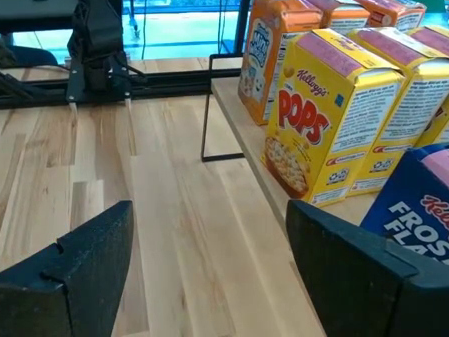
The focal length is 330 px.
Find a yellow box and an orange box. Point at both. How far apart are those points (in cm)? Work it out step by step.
Yellow box: at (340, 82), depth ≈ 20.2 cm
Orange box: at (398, 12), depth ≈ 30.4 cm
Offset in the image plane ≈ 13.9 cm
Depth offset = 30.4 - 20.2 = 10.2 cm
Straight-line distance = √(offset in the image plane² + depth offset²) = √(13.9² + 10.2²) = 17.2 cm
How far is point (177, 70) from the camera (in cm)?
76.1
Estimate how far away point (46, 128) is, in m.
0.587
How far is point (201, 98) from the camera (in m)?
0.685
